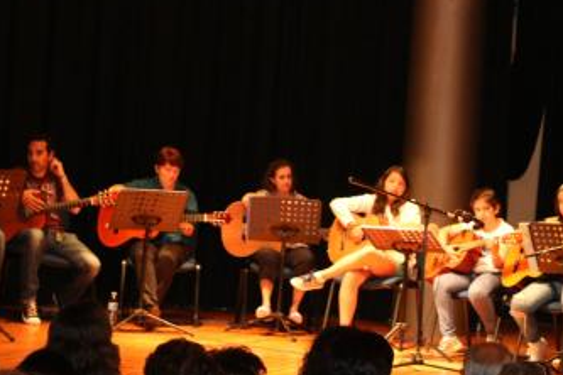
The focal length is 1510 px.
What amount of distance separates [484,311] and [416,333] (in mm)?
488

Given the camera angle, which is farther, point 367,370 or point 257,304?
point 257,304

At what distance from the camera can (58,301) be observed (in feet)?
34.7

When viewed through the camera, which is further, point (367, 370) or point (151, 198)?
point (151, 198)

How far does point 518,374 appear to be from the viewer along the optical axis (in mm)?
3929

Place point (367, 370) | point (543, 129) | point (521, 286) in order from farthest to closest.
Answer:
1. point (543, 129)
2. point (521, 286)
3. point (367, 370)

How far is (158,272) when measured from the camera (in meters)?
10.5

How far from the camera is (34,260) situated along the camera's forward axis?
10082 millimetres

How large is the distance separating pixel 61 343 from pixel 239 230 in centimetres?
603

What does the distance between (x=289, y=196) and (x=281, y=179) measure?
417mm

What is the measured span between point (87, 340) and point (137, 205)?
509cm

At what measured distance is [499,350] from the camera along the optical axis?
15.3 feet

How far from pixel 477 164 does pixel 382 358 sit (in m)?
6.60

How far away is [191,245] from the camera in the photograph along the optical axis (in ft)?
34.9

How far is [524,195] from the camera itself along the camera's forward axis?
1164 centimetres

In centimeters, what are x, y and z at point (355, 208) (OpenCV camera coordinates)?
(51, 14, 1034)

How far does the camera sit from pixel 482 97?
10674 millimetres

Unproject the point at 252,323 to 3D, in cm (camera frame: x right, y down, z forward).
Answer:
(-20, 95, 1053)

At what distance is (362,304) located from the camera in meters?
11.6

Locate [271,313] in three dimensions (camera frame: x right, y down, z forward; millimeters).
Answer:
(-70, 865, 10405)

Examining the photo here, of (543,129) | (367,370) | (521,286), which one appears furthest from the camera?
(543,129)

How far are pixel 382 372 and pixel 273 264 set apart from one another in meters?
6.31
